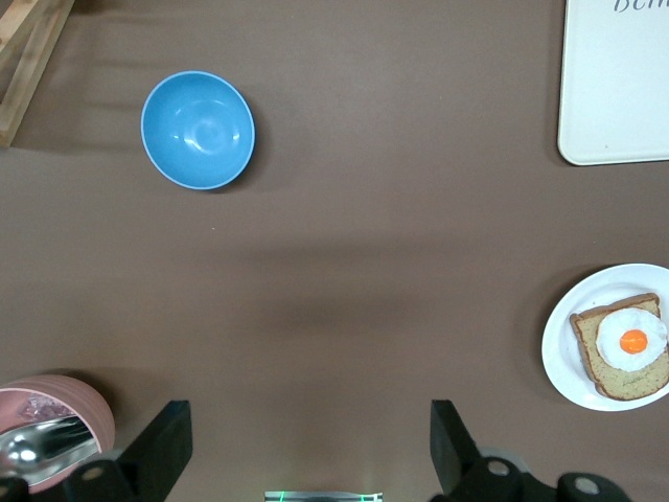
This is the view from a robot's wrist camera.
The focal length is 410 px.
(1) which one closer to camera, the surface at 491,103 or the pink cup at 52,429? Tell me briefly.
Solution: Looks like the surface at 491,103.
(2) Along the viewing direction, how far away is the surface at 97,65? Tell me briefly.
Solution: The camera is 0.513 metres from the surface at 97,65.
(3) Depth reading at the surface at 75,416? Tell me briefly.
Solution: The depth is 0.612 metres.
(4) Which has more distance from the camera: the surface at 256,94 or the surface at 361,380? Tell me briefly.
Solution: The surface at 361,380 lies farther out.
(5) How much distance lies between the surface at 97,65 and the pink cup at 52,429, point to point? Tell me briefly.
Solution: Estimated: 0.527 metres.
(6) Is the surface at 115,219 less than 1 metre out from the lens? Reply YES or NO.
Solution: YES
